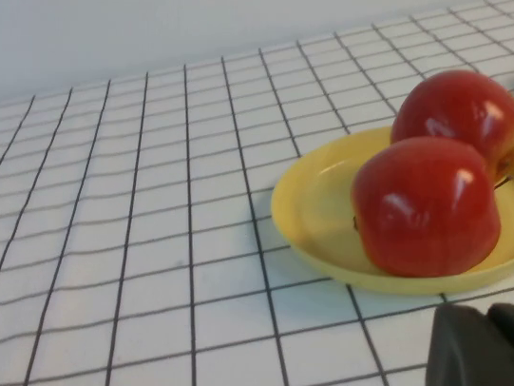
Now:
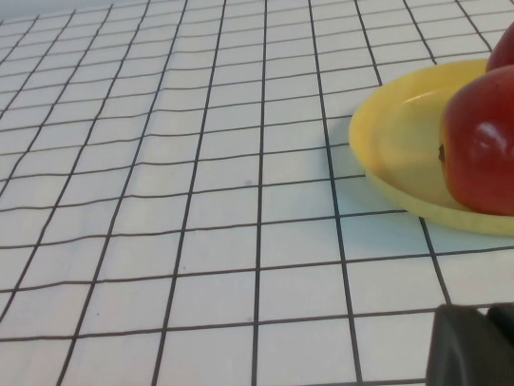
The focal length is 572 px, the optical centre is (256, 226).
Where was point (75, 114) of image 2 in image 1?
[0, 209]
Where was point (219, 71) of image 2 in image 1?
[145, 154]
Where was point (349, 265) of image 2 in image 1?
[282, 339]
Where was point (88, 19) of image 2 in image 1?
[11, 112]
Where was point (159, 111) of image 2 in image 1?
[86, 199]
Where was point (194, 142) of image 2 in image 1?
[123, 226]
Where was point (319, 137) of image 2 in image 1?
[245, 211]
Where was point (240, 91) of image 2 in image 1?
[166, 172]
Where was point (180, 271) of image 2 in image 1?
[114, 362]
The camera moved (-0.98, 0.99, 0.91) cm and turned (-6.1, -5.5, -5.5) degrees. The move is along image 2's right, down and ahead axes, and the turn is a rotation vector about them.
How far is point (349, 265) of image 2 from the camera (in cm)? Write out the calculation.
In image 1: (282, 339)
Lens distortion: small
Without the rotation = (282, 339) rotated by (6.1, 5.5, 5.5) degrees = (329, 282)
Shift in x = 329 - 349 = -20 px
Pixels from centre = 329 - 256 = 73 px
Depth = (focal length * move right - pixels from centre * move ahead) / shift = (572 * (-0.98) - 73 * 0.91) / (-20) = (-560.56 - 66.43) / (-20) = -626.99 / (-20) = 31.3 cm
